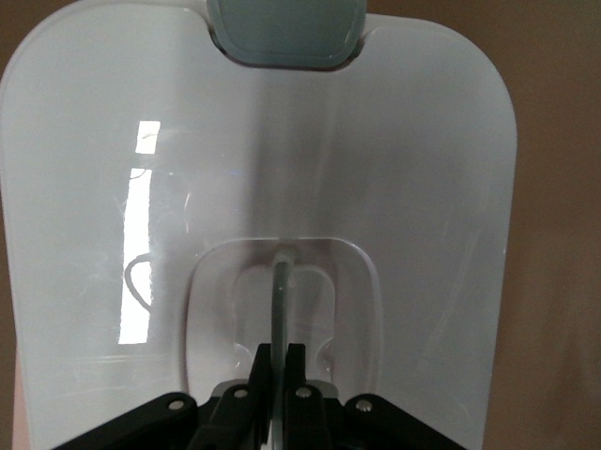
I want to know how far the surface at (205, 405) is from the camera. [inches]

That's 4.7in.

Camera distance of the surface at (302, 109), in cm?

The depth is 19.1cm.

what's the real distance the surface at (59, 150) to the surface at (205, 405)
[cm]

Close to 14.6cm.

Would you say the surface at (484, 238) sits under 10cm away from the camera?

no

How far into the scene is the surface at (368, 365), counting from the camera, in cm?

It's roughly 22.0cm from the lens.

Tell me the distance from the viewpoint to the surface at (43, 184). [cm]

Its depth is about 18.1cm.

